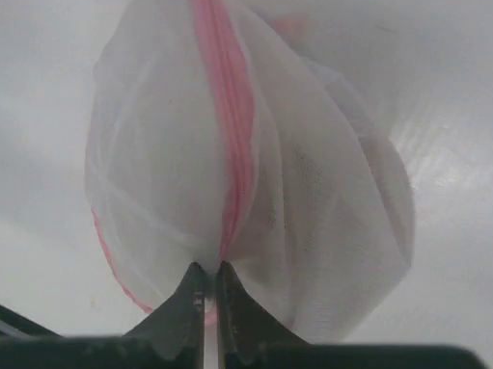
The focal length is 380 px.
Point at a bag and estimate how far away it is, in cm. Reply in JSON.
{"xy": [236, 152], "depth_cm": 19.5}
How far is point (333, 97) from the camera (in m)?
0.191
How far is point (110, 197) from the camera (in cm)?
23.7
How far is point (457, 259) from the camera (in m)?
0.196
